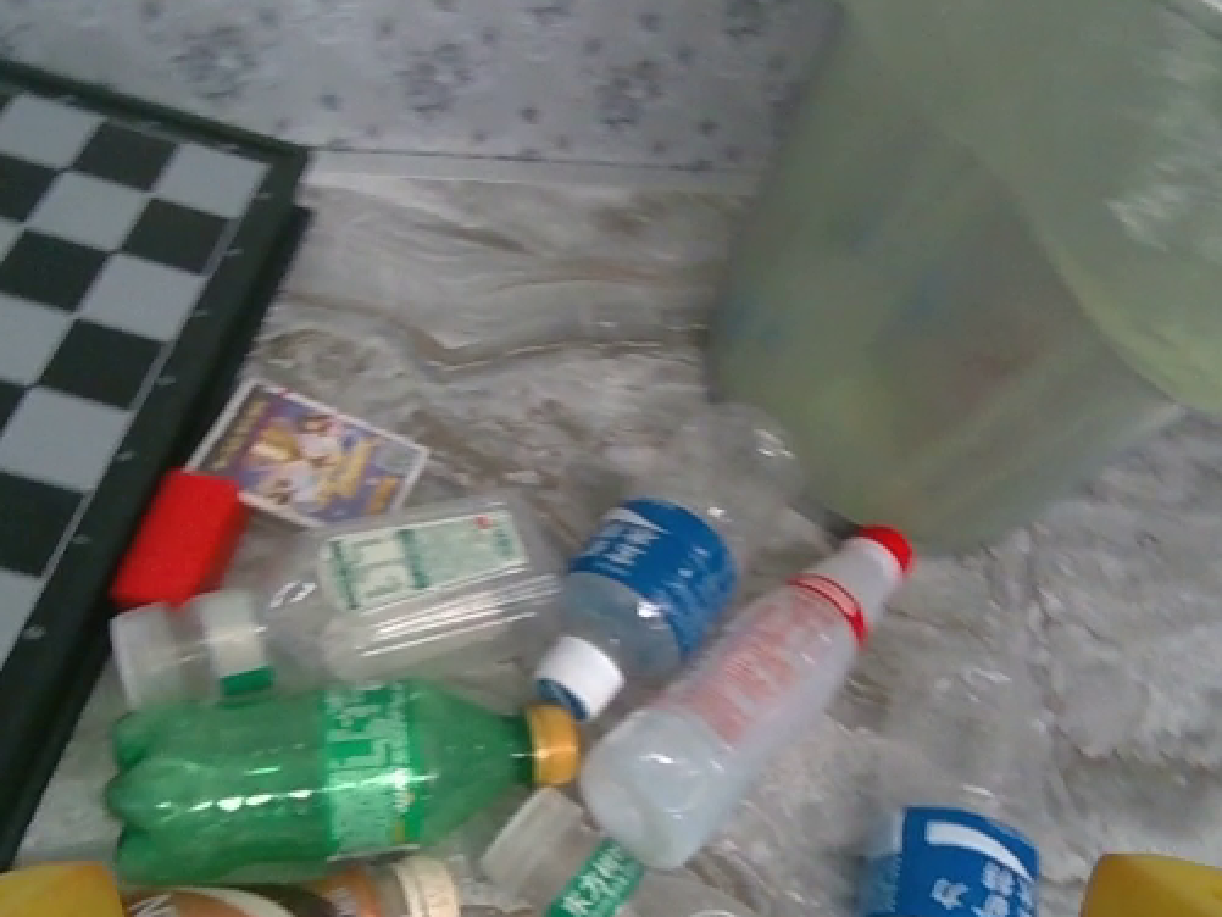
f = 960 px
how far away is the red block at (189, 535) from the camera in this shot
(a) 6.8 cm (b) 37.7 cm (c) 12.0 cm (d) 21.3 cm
b
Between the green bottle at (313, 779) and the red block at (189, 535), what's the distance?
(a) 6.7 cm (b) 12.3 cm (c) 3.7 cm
b
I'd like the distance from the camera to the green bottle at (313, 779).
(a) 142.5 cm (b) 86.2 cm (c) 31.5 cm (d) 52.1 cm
c
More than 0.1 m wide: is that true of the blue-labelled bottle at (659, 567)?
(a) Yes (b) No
b
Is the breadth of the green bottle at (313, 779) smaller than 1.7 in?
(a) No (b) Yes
a
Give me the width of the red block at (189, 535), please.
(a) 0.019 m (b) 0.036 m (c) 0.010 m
b
